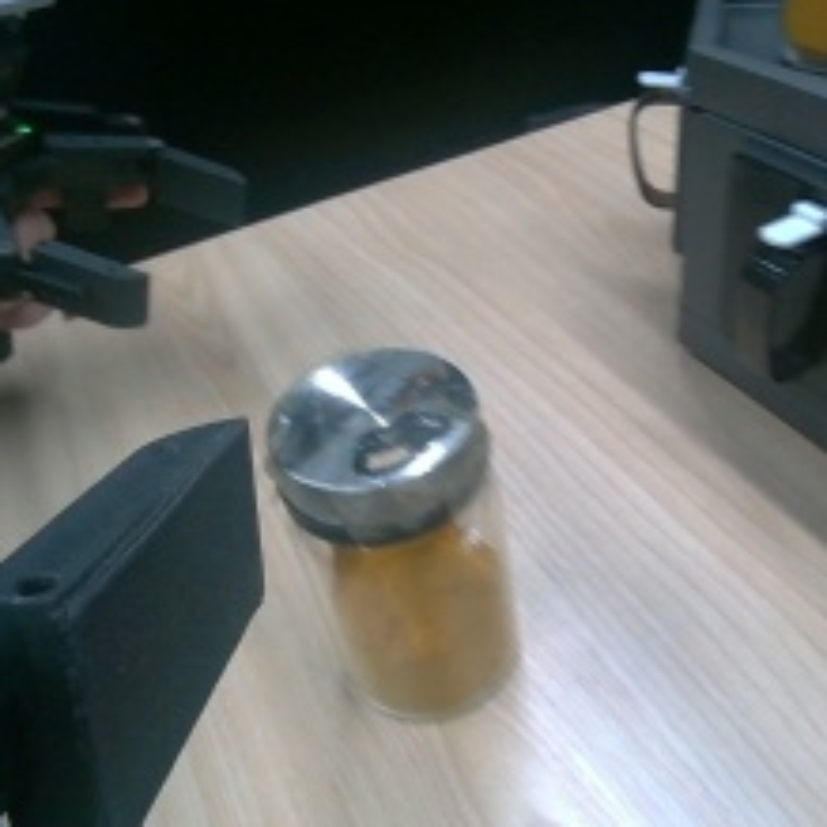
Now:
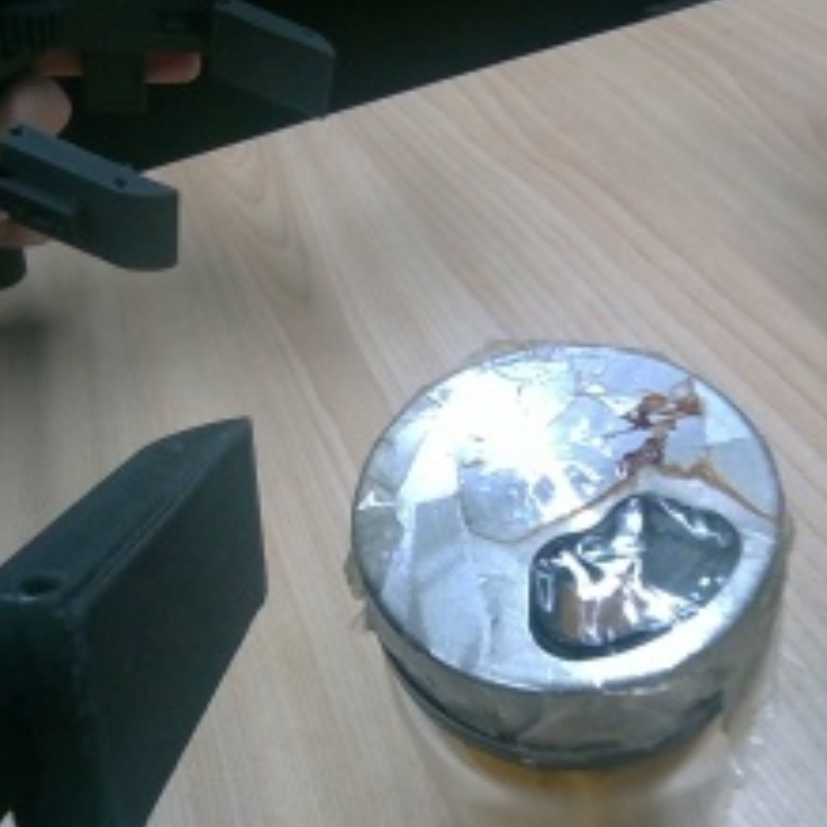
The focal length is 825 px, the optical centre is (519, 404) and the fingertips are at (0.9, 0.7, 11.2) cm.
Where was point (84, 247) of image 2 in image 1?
[87, 316]
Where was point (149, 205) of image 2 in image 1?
[131, 285]
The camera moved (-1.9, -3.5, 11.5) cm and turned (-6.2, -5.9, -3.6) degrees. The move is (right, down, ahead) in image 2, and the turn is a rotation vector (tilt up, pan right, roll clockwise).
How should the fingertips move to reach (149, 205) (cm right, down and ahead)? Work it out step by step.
Same point in image 1: (131, 285)
Lens distortion: small
Corrected for the turn = (131, 285) rotated by (6.2, 5.9, 3.6) degrees = (234, 178)
Shift in x = 234 - 149 = 85 px
Pixels from centre = 234 - 519 = -285 px
Depth = (focal length * move right - pixels from centre * move ahead) / shift = (825 * (-1.9) - (-285) * 11.5) / 85 = (-1567.5 - (-3277.5)) / 85 = 1710 / 85 = 20.1 cm
Right of the camera = (x - centre x) * depth / focal length = (149 - 519) * 20.1 / 825 = -9.0 cm
Down from the camera = (y - centre y) * depth / focal length = (205 - 404) * 20.1 / 825 = -4.8 cm
From the fingertips = (right, down, depth) - fingertips = (-9.0, -4.8, 20.1) - (0.9, 0.7, 11.2) = (-9.9, -5.5, 8.9) cm
Is that point where the fingertips would close? no
